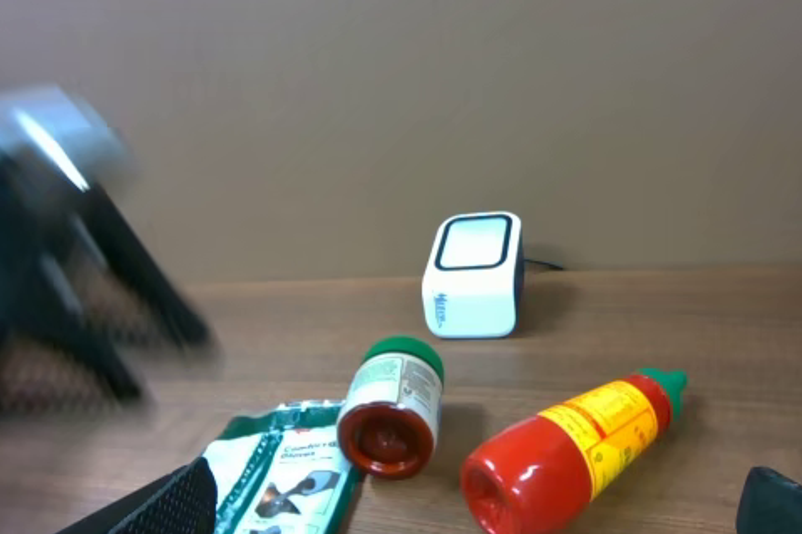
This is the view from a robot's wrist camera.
> How far should the green packet at (287, 479) move left/right, up/down and forward/back, in the camera's frame, to reach where the bottle at (536, 472) is?
A: left by 16 cm, down by 3 cm and back by 8 cm
B: right by 16 cm, down by 3 cm and back by 8 cm
C: right by 16 cm, up by 3 cm and back by 8 cm
D: left by 16 cm, up by 3 cm and back by 8 cm
C: right by 16 cm, up by 3 cm and back by 8 cm
> If the gripper fingers can only open to 7 cm, is the bottle narrow enough to fit between them?
A: No
B: Yes
B: Yes
